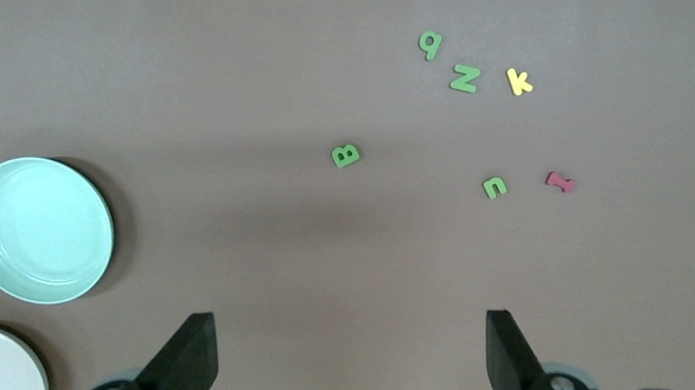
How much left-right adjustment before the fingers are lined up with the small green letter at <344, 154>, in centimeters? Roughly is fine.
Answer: 3 cm to the left.
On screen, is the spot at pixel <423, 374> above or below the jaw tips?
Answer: Below.
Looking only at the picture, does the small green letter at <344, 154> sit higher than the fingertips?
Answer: Yes.
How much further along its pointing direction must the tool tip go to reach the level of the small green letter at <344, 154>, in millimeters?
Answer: Approximately 425 mm.
